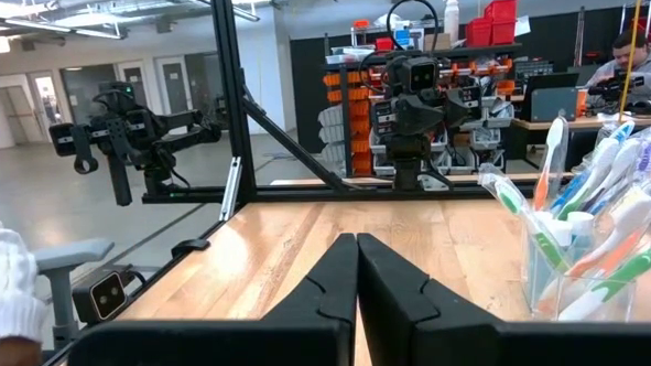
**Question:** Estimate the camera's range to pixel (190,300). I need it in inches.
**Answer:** 17.7

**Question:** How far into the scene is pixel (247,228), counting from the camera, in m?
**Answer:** 0.671

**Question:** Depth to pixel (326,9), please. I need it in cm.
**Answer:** 490.9

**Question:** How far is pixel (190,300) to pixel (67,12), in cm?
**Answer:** 578.7

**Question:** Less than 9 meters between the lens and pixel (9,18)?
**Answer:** Yes

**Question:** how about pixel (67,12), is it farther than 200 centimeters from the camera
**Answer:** Yes

